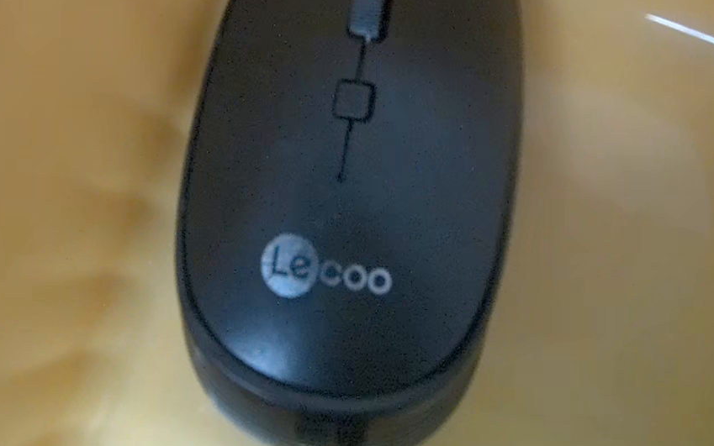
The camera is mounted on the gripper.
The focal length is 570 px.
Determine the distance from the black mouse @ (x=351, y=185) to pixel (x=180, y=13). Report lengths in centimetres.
4.5 centimetres

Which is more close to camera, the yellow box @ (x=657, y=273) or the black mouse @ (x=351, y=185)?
the black mouse

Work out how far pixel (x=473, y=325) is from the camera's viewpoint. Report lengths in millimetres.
91 millimetres

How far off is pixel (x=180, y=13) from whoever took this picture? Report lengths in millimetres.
100 millimetres

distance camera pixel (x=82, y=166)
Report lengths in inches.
3.6 inches

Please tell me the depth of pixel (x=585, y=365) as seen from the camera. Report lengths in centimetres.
11.7 centimetres

